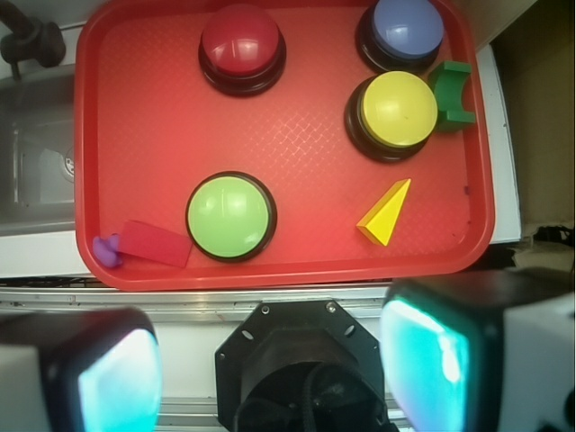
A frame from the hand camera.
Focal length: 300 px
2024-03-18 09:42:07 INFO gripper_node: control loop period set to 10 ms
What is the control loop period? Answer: The control loop period is 10 ms.
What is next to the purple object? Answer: A red block.
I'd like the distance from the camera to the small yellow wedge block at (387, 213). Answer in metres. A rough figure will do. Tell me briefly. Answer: Approximately 0.27 metres.
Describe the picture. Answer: A robot gripper is above a red tray holding four round buttons in red, blue, yellow and green, along with a few small coloured blocks and a purple object.
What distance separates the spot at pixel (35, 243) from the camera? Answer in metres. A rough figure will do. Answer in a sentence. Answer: That's 0.29 metres.
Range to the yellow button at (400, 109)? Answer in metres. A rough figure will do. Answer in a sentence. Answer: That's 0.26 metres.
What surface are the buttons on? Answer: They are on a red plastic tray with a textured base.
